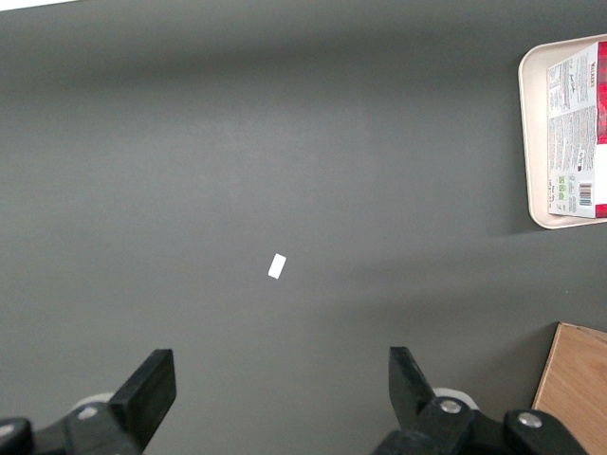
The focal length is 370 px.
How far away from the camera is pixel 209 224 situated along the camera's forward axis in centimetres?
57.5

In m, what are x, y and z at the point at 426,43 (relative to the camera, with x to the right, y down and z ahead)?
(0.174, -0.274, 0.529)

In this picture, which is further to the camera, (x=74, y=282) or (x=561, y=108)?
(x=74, y=282)

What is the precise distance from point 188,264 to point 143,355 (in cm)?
17.9

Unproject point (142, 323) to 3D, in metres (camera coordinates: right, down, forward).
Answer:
(-0.268, 0.150, 0.600)

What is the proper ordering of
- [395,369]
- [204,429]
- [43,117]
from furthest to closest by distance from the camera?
[204,429]
[43,117]
[395,369]

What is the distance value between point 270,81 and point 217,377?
18.87 inches

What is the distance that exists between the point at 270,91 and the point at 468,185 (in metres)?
0.327

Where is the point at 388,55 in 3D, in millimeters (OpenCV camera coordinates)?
(120, -258, 534)

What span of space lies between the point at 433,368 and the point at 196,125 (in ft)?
1.757

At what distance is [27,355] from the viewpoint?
0.612 metres

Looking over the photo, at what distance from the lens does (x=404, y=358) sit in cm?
12.7

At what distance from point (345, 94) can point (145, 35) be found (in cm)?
31.0

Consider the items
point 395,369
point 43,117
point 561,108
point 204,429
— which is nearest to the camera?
point 395,369

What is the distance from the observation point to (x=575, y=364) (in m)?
0.522

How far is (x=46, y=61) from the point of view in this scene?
0.552 m

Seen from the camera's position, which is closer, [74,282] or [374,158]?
[374,158]

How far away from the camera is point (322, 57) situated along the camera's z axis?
538 millimetres

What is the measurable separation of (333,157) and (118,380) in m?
0.518

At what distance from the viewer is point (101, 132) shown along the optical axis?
0.563 m

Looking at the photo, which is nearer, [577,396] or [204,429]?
[577,396]

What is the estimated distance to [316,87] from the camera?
1.786 ft

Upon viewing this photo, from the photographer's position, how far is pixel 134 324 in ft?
1.972
